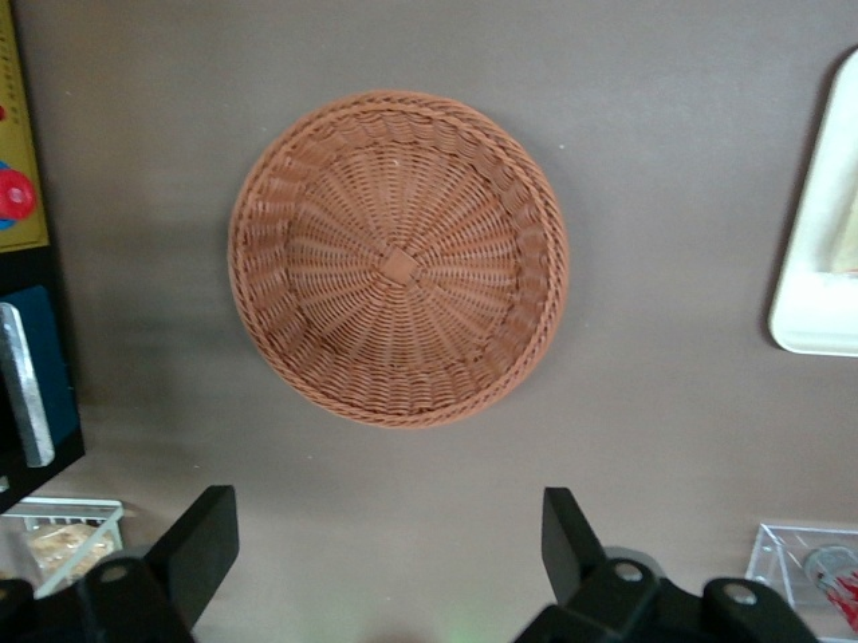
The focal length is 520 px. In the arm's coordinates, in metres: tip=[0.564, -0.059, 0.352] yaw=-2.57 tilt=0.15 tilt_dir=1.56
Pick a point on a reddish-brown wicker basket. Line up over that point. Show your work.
Reddish-brown wicker basket: at (398, 256)
Where the gripper would land: (448, 279)
Offset right in the picture ≈ -0.045 m
Offset up in the picture ≈ 0.022 m
Picture right, in the arm's axes = (cos(yaw), sin(yaw)) = (cos(-2.57), sin(-2.57)) = (-0.841, -0.541)
Picture up, in the arm's axes = (-sin(yaw), cos(yaw)) = (0.541, -0.841)
Move = offset right × picture right + offset up × picture up = -0.045 × (-0.841, -0.541) + 0.022 × (0.541, -0.841) = (0.050, 0.006) m
Goal = tip + move = (0.564, -0.059) + (0.050, 0.006) = (0.614, -0.053) m
Length of the move = √(0.050² + 0.006²) = 0.050 m
Lined up to begin with (within 0.02 m)? 0.050 ≥ 0.02, so no
